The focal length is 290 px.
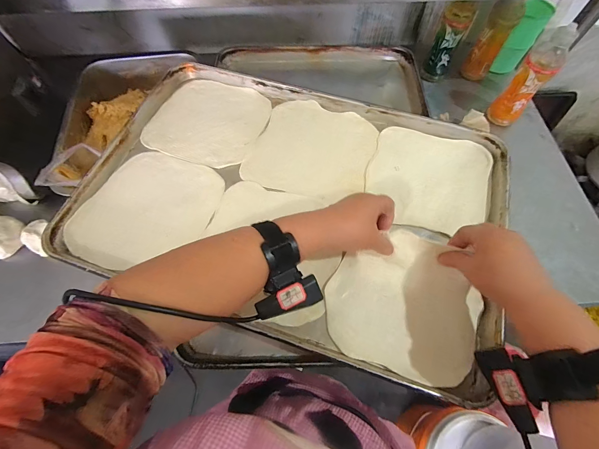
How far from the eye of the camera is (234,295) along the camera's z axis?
11.05 inches

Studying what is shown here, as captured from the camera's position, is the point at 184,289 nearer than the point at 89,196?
Yes

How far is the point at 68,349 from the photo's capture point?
196mm

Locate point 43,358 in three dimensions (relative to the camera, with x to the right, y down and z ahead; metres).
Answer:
(-0.168, 0.088, 0.191)

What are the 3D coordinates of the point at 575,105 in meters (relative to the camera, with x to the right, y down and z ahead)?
(1.071, -0.459, 1.133)

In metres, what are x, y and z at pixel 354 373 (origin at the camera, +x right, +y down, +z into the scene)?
(0.228, 0.611, 1.203)

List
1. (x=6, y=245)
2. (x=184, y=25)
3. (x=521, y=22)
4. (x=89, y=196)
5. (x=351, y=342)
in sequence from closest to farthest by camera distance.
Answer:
1. (x=351, y=342)
2. (x=89, y=196)
3. (x=6, y=245)
4. (x=521, y=22)
5. (x=184, y=25)

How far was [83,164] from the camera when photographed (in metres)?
0.530

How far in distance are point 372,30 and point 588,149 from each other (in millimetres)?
1199

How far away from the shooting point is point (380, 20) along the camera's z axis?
0.864m

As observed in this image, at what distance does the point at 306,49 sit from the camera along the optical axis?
0.638 metres

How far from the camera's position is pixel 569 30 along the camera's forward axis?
568 mm

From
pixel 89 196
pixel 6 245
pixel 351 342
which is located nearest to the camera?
pixel 351 342

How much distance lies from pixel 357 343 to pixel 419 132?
1.194 feet

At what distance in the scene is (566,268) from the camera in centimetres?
57.6

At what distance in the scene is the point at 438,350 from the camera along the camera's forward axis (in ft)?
1.176

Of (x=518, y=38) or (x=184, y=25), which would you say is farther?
(x=184, y=25)

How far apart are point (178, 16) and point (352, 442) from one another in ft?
3.389

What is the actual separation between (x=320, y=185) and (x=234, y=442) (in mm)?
339

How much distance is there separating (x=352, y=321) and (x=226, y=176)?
28.9cm

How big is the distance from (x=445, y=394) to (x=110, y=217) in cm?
49.2

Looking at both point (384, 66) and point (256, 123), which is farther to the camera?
point (384, 66)

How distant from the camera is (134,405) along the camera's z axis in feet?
0.695
